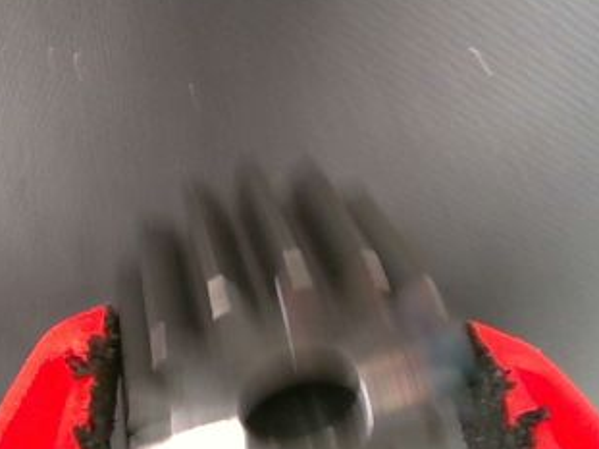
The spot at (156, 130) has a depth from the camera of 94 millimetres.
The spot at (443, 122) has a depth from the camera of 104 millimetres.
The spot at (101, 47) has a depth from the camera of 86 millimetres.
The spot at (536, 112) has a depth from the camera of 108 millimetres.
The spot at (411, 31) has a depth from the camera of 96 millimetres.
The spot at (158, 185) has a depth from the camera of 98 millimetres.
